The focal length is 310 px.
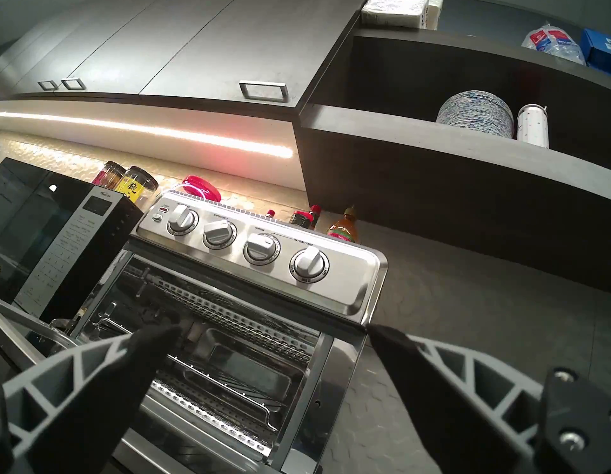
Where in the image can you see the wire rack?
[218,373]

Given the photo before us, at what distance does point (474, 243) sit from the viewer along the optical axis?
0.75m

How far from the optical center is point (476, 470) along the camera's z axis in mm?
63

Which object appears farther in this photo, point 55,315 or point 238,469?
point 55,315

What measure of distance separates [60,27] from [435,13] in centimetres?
184.1

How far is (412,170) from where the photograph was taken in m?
0.63

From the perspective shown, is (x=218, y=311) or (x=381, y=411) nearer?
(x=218, y=311)

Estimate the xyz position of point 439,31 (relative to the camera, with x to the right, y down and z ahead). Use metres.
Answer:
(0.359, -0.537, 0.766)

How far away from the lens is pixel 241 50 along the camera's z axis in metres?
0.76

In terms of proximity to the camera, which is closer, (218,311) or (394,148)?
(218,311)

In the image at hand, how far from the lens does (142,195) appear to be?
808 mm

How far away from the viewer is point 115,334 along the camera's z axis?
15.82 inches

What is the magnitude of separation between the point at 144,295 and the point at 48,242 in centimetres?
22.3

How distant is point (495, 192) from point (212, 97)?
2.061 ft

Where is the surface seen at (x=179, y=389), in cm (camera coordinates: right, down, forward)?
(-18.3, 22.6, 41.9)

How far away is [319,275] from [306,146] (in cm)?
39.1

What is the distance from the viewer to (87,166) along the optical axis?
1.16 meters

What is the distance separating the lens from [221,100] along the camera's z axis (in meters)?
0.67
